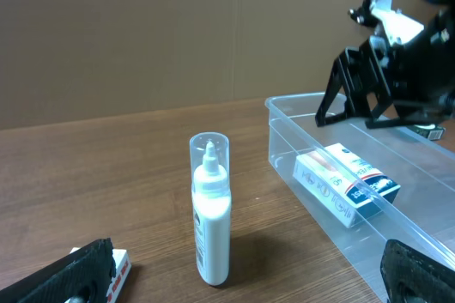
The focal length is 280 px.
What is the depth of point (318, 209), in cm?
32.9
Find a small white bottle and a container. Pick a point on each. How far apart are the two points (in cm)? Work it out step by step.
Small white bottle: at (209, 150), depth ~ 20.2 cm
Container: at (453, 215), depth ~ 31.1 cm
Difference in the image plane ~ 26.8 cm
Depth difference = 31.1 - 20.2 = 10.9 cm
Distance = sqrt(difference in the image plane**2 + depth difference**2) = sqrt(26.8**2 + 10.9**2) = 28.9 cm
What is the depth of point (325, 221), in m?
0.317
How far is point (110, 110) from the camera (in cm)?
54.8
